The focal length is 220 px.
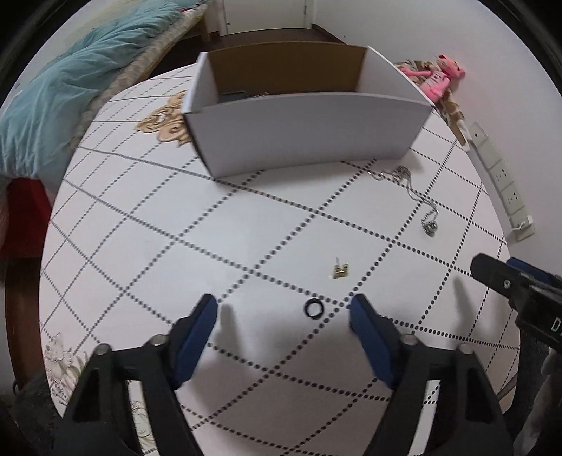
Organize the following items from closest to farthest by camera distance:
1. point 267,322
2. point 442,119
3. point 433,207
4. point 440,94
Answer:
point 267,322
point 433,207
point 442,119
point 440,94

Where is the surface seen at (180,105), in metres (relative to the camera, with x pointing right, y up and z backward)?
(-0.129, 0.168, -0.212)

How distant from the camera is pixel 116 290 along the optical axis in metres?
0.13

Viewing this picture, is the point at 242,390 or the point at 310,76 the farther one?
the point at 310,76

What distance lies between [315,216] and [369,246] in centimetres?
4.5

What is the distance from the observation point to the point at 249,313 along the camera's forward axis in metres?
0.13

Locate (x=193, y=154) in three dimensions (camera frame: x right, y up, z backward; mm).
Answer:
(-84, 79, -179)

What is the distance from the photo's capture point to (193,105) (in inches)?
4.32

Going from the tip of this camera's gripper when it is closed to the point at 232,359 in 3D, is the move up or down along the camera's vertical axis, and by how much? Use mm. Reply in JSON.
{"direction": "down", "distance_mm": 43}

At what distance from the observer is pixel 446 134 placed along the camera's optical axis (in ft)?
0.66

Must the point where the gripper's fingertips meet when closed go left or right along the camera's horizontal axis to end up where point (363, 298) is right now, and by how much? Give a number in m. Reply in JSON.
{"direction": "right", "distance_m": 0.042}

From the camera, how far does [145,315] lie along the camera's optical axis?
12.8 centimetres

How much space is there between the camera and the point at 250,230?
0.498 ft

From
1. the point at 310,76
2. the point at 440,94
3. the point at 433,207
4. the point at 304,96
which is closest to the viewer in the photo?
the point at 304,96

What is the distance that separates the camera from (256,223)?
0.15 meters

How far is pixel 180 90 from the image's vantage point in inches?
8.97

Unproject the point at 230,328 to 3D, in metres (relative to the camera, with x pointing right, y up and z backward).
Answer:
(-0.034, -0.058, -0.128)

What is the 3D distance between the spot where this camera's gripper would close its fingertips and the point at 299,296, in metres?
0.01

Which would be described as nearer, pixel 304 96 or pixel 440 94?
pixel 304 96

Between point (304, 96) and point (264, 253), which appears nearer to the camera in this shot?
point (304, 96)

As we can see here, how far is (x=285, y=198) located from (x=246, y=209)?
0.100 feet

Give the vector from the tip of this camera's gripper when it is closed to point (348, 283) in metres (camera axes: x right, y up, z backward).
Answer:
(0.045, 0.004, -0.008)

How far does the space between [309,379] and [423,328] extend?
0.298 feet

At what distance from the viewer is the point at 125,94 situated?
24.6 cm

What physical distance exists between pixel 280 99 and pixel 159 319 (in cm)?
16.4

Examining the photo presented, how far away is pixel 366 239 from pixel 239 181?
0.11 m

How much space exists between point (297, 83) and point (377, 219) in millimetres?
176
